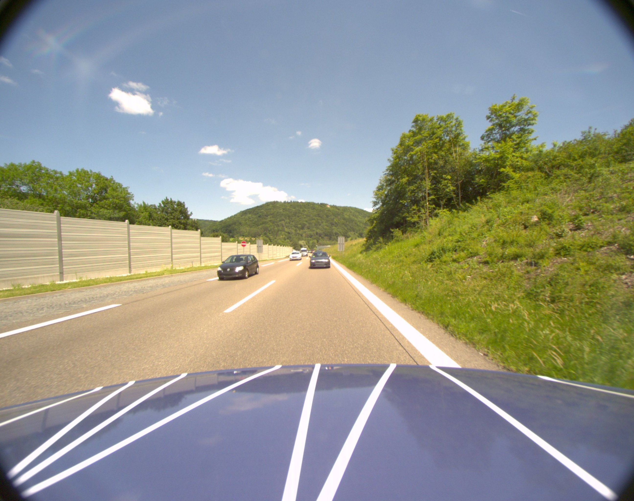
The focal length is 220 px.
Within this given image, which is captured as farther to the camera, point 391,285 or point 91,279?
point 91,279

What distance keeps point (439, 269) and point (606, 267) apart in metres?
5.09

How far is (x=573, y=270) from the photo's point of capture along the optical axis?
20.3ft

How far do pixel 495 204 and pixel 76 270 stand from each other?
2938 centimetres

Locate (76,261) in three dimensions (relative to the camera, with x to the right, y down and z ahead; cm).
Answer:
(-1507, 55, 1387)

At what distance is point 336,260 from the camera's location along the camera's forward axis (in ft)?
98.4

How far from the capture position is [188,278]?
50.2 feet

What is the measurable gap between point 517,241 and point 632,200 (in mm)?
3392

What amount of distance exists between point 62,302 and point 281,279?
8904mm

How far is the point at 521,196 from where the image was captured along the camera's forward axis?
1663 centimetres

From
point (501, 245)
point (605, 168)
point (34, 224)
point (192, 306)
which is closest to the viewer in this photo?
point (192, 306)

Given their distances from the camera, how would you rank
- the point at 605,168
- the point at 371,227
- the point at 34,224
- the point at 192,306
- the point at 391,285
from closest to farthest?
1. the point at 192,306
2. the point at 391,285
3. the point at 34,224
4. the point at 605,168
5. the point at 371,227

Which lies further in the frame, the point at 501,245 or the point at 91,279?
the point at 91,279

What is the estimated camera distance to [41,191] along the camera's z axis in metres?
30.6

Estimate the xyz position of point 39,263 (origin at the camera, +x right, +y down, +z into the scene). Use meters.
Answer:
(-15.33, 0.56, 12.25)

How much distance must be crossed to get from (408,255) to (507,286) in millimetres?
10311

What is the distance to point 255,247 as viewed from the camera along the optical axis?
38.5 meters

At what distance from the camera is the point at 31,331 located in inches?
206

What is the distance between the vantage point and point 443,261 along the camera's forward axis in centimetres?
1169

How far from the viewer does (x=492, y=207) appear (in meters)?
17.7

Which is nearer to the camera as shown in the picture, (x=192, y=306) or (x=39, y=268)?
(x=192, y=306)

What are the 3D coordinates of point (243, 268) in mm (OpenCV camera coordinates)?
(-4318, 914, 12846)

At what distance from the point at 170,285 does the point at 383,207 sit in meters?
27.3
